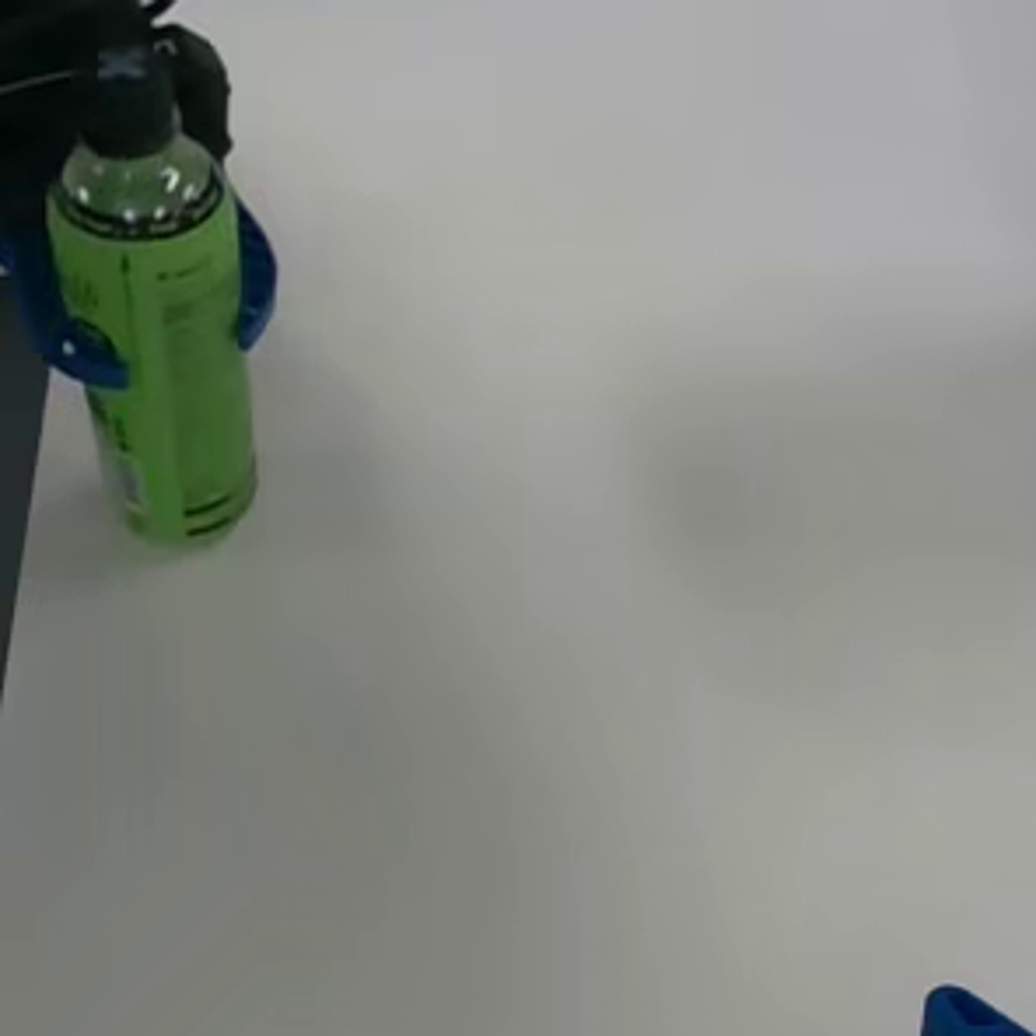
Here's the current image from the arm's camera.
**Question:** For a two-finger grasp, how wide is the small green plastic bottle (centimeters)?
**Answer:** 5.4 cm

